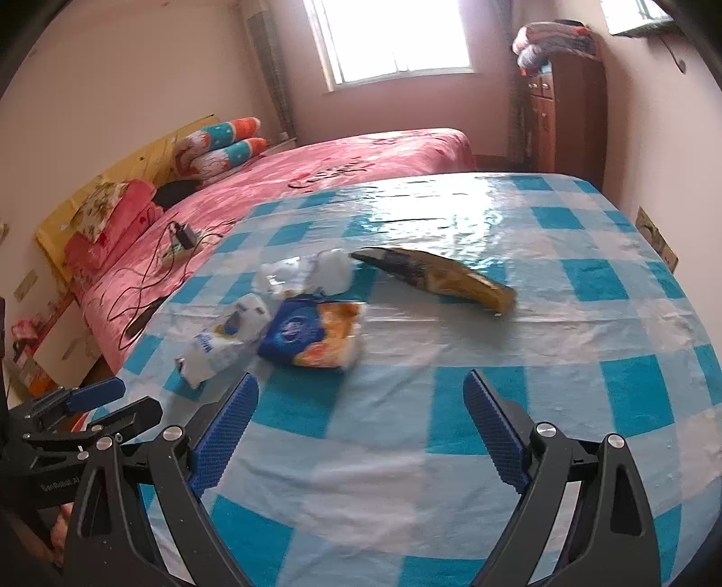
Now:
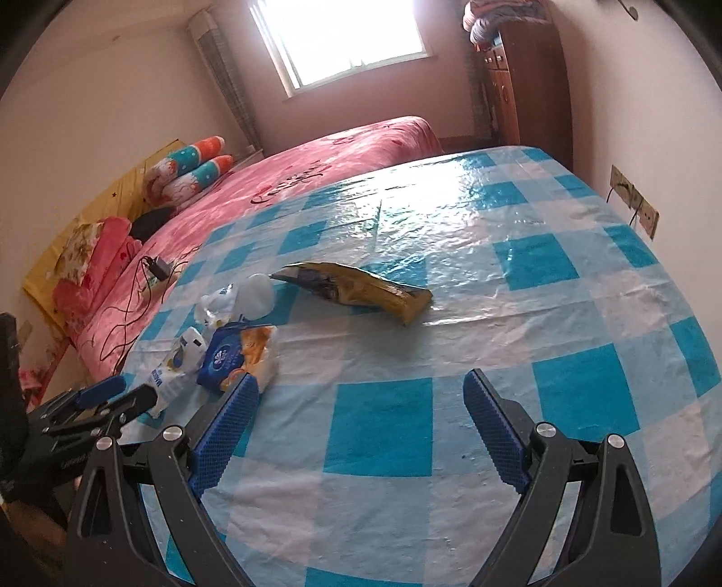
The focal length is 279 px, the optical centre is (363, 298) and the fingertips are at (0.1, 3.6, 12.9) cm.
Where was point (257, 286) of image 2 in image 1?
[338, 261]
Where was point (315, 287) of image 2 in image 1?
[400, 272]
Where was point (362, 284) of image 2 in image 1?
[458, 274]
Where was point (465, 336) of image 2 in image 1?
[546, 334]
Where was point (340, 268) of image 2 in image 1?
[433, 257]
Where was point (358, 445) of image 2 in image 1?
[462, 425]
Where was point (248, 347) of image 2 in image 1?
[330, 321]
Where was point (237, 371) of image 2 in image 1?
[317, 344]
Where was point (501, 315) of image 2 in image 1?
[574, 320]
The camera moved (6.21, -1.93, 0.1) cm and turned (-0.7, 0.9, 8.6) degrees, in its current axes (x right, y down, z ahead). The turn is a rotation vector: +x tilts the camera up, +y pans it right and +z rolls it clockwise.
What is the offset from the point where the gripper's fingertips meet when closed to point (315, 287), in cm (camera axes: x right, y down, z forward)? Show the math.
In image 1: (400, 272)
Lens distortion: small
Corrected for the turn = (400, 272) rotated by (0.7, -0.9, -8.6) degrees = (391, 264)
Parallax in x = 391 - 315 = 76 px
Pixels from centre = 391 - 363 = 28 px
Depth = (focal length * move right - pixels from centre * move ahead) / parallax = (279 * 6.21 - 28 * 0.1) / 76 = (1732.59 - 2.8) / 76 = 1729.79 / 76 = 22.8 cm
Right of the camera = (x - centre x) * depth / focal length = (315 - 363) * 22.8 / 279 = -3.9 cm
Down from the camera = (y - centre y) * depth / focal length = (287 - 298) * 22.8 / 279 = -0.9 cm
From the fingertips = (right, down, depth) - fingertips = (-3.9, -0.9, 22.8) - (0.1, 3.6, 12.9) = (-4.0, -4.5, 9.9) cm
Between the fingers? no
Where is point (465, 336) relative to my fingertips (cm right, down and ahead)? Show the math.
In image 1: (546, 334)
Lens distortion: too large to triangulate
Depth: about 15.7 cm
Right of the camera: about 6.0 cm
Down from the camera: about 2.3 cm
From the fingertips = (right, down, depth) - fingertips = (6.0, 2.3, 15.7) - (0.1, 3.6, 12.9) = (5.9, -1.3, 2.8) cm
Between the fingers? no
